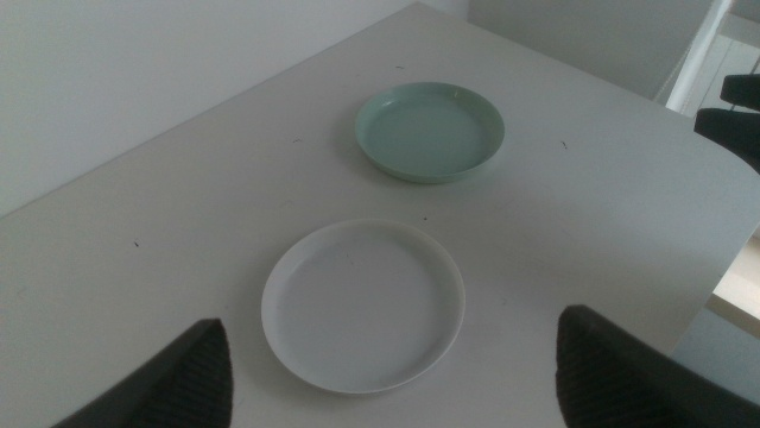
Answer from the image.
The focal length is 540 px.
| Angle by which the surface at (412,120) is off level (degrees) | 1° |
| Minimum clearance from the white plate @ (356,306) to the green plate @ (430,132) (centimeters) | 7.4 centimetres |
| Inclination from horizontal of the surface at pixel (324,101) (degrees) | 0° |
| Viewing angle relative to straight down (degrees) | 44° |
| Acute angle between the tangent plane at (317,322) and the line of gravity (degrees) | 89° |
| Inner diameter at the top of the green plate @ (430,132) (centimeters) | 18.0 centimetres |
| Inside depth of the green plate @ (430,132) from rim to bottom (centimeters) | 1.8 centimetres |
